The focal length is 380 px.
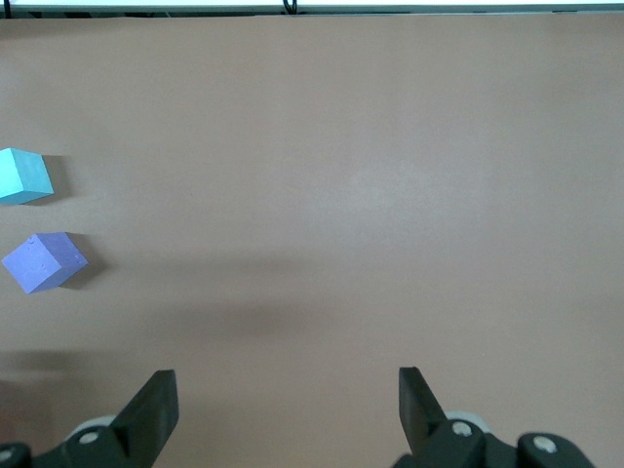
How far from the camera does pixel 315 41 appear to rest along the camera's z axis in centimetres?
55.1

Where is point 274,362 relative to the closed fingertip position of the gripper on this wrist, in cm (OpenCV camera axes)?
(-5.0, 13.2, 40.6)

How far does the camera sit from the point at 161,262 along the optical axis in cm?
56.8

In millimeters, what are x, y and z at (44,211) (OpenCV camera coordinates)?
(-411, -37, 568)

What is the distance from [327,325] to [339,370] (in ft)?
0.238

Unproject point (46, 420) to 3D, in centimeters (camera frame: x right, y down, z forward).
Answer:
(-41.5, 28.7, 57.9)

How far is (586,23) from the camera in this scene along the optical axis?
0.541 metres

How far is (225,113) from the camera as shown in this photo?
21.95 inches

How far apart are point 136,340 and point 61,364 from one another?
12.3 cm

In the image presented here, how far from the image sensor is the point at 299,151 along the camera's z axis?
55.7cm

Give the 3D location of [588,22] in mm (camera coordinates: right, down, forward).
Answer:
(396, -307, 541)

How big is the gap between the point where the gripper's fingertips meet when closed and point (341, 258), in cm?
40.2

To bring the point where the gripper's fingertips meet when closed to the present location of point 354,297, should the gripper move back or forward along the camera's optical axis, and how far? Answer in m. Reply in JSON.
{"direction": "forward", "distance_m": 0.399}

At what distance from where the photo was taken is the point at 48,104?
0.563 m

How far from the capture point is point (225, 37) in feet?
1.818

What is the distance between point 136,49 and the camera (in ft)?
1.829

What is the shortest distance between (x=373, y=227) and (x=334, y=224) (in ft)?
0.189

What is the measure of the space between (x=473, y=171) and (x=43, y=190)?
62.9 centimetres

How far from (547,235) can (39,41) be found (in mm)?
810

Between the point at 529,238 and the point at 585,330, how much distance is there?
16.1 cm

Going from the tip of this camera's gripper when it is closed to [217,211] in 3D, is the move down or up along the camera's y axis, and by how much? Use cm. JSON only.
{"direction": "up", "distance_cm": 9.6}

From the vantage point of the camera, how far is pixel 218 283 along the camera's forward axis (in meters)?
0.567
